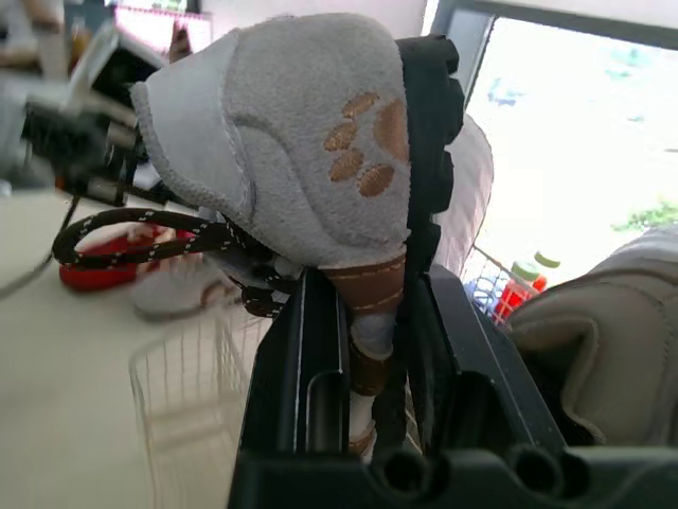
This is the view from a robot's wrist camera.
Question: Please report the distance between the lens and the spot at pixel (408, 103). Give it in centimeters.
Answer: 7.3 cm.

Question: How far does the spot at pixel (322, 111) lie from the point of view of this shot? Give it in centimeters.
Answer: 7.1 cm.

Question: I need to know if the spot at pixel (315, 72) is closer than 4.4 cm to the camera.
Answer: No.

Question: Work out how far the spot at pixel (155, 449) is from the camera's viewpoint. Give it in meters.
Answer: 0.358 m.

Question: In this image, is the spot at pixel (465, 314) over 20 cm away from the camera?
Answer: No.

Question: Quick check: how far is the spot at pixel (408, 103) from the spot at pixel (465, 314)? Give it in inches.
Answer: 1.5 in.

